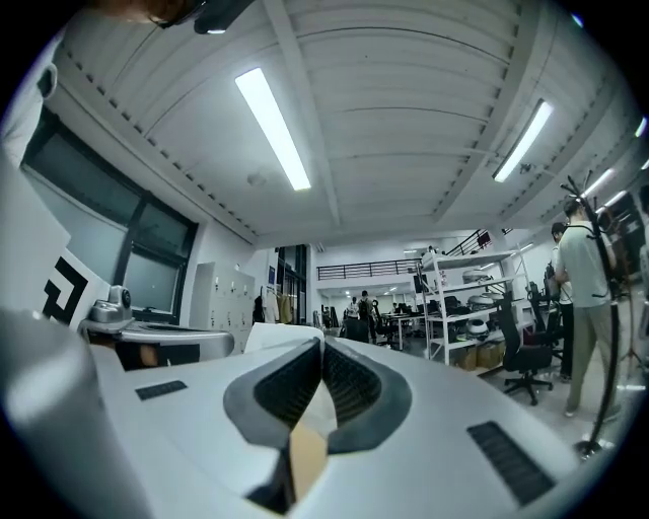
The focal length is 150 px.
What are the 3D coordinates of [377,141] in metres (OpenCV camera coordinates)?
(0.538, -1.233, 1.231)

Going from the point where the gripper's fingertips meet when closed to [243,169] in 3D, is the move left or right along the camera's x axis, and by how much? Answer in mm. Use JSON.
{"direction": "left", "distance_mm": 910}

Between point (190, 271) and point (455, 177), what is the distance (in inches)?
147.01

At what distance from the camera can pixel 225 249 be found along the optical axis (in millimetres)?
2206

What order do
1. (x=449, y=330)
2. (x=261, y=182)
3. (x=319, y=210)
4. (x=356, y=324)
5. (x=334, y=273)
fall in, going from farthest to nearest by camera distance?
(x=334, y=273)
(x=319, y=210)
(x=449, y=330)
(x=261, y=182)
(x=356, y=324)

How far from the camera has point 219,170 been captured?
1445 mm

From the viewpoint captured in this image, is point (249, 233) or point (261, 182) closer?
point (261, 182)

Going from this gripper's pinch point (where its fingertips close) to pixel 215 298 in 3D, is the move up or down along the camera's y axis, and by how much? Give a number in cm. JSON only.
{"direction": "down", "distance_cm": 31.4}

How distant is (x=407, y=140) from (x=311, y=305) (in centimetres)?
420.5

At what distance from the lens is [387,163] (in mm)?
1481

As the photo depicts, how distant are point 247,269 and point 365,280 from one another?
10.455ft

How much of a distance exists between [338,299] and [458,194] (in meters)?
4.15

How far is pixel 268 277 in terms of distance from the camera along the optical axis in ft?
10.95

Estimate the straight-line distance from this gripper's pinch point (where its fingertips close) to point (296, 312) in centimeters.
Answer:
444.0

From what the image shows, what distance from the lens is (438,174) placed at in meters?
1.52

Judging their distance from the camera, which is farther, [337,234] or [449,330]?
[337,234]

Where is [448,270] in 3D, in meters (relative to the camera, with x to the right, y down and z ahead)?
(1.908, 0.060, 1.967)

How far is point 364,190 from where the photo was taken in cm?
190.3

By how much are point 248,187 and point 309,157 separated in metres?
0.89

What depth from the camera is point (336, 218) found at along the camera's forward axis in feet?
7.41

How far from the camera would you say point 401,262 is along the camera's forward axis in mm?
4434

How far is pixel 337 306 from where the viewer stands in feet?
15.89

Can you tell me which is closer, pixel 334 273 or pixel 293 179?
pixel 293 179

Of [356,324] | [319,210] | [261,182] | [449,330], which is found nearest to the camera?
[356,324]

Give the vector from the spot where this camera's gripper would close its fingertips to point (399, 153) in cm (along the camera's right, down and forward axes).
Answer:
(81.9, -126.0, 123.2)

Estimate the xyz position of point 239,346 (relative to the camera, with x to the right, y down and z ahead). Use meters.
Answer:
(-1.111, 1.068, 1.779)

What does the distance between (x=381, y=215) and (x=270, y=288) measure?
2.66 metres
